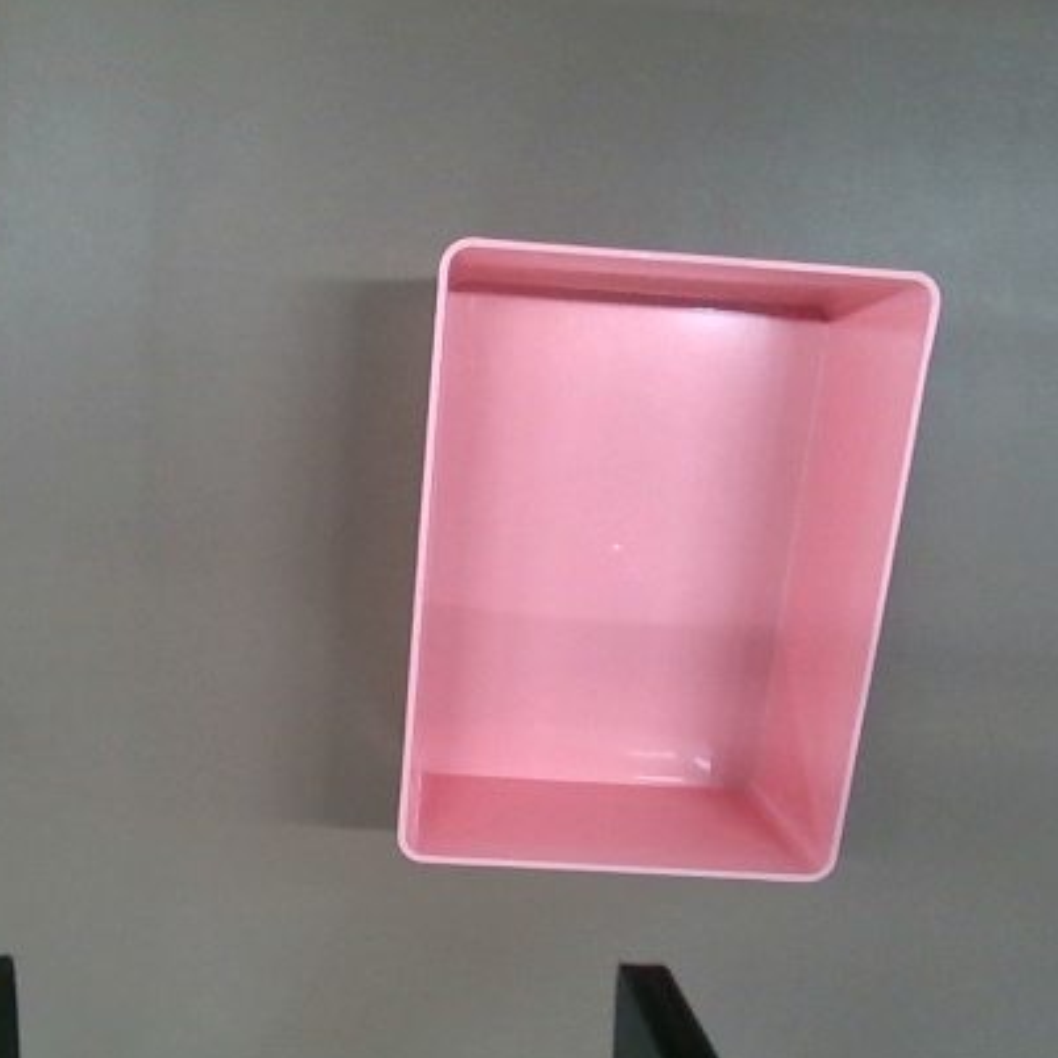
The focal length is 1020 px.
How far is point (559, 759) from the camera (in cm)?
64.2
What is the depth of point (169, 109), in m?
0.549
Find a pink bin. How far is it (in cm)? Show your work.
Location: (669, 438)
Endpoints: (421, 548), (885, 583)
Apparent size = sqrt((885 - 421)^2 + (583 - 548)^2) = 465 px
Real size ≈ 25.3 cm
Depth = focal length * real size / apparent size = 1020 * 25.3 / 465 = 55.5 cm
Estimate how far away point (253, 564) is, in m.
0.611
